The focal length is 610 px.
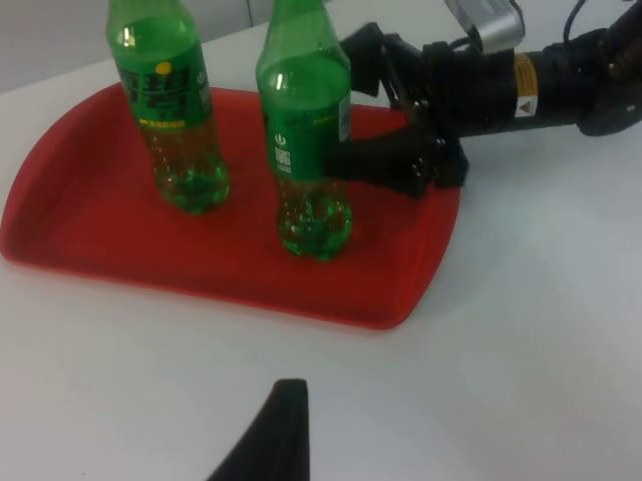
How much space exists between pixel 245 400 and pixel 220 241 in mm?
150

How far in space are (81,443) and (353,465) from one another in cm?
18.1

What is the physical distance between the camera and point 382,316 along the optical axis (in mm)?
464

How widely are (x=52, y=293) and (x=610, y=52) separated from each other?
1.486 feet

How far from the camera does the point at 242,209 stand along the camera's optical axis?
545mm

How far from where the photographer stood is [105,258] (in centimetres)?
51.3

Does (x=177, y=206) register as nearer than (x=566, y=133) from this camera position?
Yes

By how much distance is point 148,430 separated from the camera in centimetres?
41.7

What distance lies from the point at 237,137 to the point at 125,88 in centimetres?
16.7

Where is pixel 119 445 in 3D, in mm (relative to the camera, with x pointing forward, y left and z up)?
(410, 136, -128)

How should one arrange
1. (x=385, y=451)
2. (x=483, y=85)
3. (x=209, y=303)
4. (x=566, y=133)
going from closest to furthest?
1. (x=385, y=451)
2. (x=483, y=85)
3. (x=209, y=303)
4. (x=566, y=133)

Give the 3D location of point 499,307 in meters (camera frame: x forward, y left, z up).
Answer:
(0.472, -0.133, -0.042)

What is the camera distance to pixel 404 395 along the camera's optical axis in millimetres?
428

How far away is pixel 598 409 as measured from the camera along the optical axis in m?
0.417

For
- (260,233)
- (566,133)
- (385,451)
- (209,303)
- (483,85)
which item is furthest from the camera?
(566,133)

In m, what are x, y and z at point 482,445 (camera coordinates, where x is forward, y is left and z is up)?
(0.403, -0.102, -0.126)

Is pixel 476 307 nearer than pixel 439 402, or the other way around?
pixel 439 402

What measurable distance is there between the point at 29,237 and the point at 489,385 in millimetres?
391

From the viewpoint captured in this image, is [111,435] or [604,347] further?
[604,347]

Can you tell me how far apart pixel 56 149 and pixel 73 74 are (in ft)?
0.537

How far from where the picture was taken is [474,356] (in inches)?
17.55

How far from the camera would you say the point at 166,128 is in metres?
0.472

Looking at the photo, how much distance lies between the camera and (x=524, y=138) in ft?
1.963
